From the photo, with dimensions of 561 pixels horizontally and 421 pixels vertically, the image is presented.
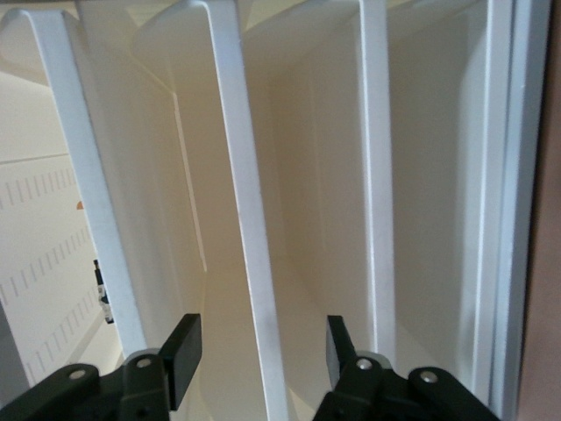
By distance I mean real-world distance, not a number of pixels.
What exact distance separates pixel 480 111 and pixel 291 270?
0.318m

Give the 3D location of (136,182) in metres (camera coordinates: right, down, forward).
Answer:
(-0.083, -0.018, 0.192)

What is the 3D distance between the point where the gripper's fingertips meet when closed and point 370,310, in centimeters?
6.9

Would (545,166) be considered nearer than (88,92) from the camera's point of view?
No

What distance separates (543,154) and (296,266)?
31.0cm

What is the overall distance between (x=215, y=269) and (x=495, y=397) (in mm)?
364

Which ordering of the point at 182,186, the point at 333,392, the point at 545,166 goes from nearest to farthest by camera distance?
the point at 333,392, the point at 545,166, the point at 182,186

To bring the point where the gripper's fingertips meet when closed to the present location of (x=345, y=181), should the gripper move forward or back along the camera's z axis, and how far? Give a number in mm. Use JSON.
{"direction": "forward", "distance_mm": 47}

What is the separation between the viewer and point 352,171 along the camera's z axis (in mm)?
196

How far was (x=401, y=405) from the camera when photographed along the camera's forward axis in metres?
0.102

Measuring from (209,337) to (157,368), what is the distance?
0.241 metres

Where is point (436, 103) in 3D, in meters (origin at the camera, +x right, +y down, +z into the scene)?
(0.102, -0.074, 0.225)

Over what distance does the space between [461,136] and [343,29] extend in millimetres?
95

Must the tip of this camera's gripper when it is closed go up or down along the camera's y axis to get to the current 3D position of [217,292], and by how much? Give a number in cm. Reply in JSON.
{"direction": "down", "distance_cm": 3.7}

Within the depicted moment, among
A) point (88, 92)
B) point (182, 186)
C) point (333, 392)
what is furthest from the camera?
point (182, 186)

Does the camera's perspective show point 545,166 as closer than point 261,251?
No

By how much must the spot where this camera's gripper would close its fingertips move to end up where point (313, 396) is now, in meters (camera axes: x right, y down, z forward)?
(0.033, 0.075, 0.089)

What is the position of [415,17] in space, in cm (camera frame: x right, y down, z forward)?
(7.8, -11.5, 19.7)

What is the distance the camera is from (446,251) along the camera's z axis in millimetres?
236

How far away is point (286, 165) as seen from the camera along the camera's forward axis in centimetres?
42.2

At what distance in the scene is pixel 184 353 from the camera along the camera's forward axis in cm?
13.4

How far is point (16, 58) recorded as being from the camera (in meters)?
0.187

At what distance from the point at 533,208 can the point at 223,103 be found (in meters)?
0.179

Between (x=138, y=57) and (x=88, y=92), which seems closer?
(x=88, y=92)

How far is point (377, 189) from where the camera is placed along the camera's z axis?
0.175 m

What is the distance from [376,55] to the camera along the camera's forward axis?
0.160 meters

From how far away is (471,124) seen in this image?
0.646 ft
